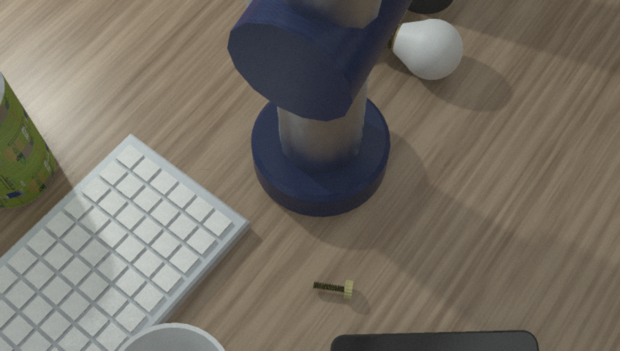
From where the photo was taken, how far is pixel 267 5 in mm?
417

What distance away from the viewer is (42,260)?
557mm

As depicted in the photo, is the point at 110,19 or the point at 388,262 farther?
the point at 110,19

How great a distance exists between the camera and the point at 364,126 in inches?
23.12

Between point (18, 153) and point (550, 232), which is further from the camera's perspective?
point (550, 232)

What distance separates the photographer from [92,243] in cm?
56.1

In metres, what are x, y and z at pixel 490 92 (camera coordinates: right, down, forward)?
(0.158, -0.073, 0.644)

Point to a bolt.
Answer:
(338, 288)

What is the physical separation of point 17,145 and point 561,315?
0.420m

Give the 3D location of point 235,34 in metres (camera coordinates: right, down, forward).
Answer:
(-0.043, -0.082, 0.431)

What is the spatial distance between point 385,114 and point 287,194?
0.418 ft

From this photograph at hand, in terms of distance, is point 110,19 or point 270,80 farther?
point 110,19

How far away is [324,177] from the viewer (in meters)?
0.566

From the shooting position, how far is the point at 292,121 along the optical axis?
20.24 inches

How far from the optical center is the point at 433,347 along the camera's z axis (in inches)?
20.94

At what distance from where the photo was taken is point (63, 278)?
550 mm

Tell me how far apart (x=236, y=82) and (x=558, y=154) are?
0.282 m

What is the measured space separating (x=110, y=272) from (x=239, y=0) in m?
0.289
